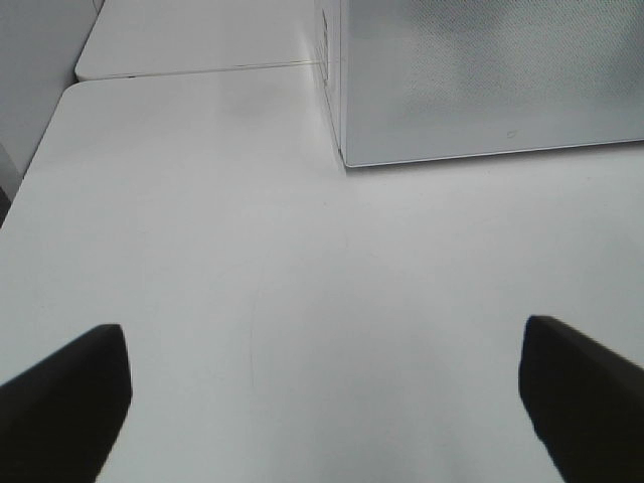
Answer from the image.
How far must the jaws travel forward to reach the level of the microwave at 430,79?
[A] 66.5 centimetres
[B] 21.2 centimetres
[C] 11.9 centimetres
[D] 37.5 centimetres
D
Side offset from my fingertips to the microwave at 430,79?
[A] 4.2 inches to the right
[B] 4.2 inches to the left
A
